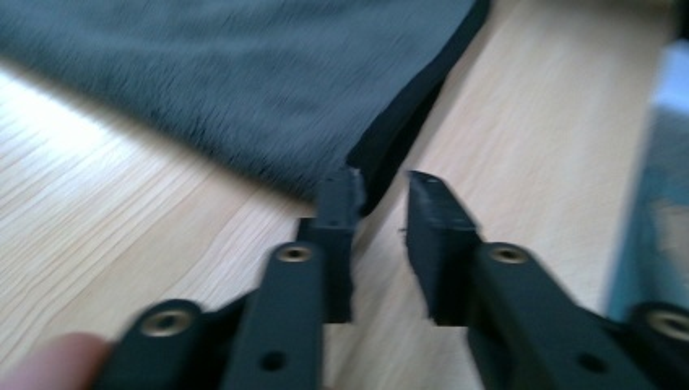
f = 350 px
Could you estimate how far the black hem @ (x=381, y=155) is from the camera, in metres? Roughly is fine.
About 0.13 m
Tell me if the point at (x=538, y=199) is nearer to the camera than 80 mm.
No
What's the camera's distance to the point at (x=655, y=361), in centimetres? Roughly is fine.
About 5 cm
